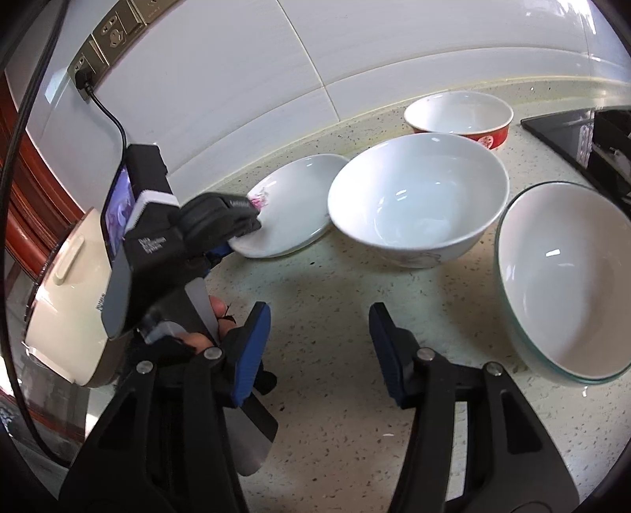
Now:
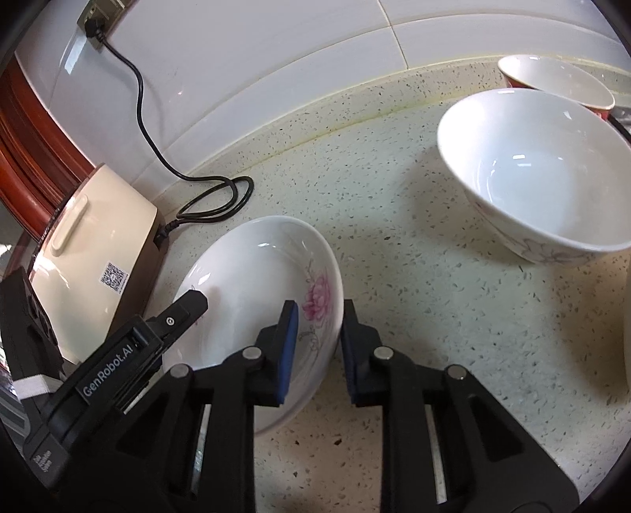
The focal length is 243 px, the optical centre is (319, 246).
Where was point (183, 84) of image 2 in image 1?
[159, 141]
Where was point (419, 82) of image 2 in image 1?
[348, 132]
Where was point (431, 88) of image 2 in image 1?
[359, 136]
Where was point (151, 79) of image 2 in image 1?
[132, 135]
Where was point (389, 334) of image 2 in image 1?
[312, 328]
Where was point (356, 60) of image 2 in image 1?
[296, 119]
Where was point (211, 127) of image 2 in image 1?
[182, 179]
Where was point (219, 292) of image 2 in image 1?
hidden
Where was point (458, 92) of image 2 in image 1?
[384, 136]
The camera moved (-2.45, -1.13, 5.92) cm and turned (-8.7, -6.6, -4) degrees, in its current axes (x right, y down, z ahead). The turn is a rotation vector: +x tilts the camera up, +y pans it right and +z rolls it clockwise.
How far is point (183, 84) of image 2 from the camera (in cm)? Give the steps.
Match in image 1: (159, 141)
Lens distortion: too large to triangulate
Estimated depth ≈ 21.7 cm
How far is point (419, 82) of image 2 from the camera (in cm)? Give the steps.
Match in image 1: (348, 132)
Lens distortion: too large to triangulate
Estimated depth ≈ 19.6 cm
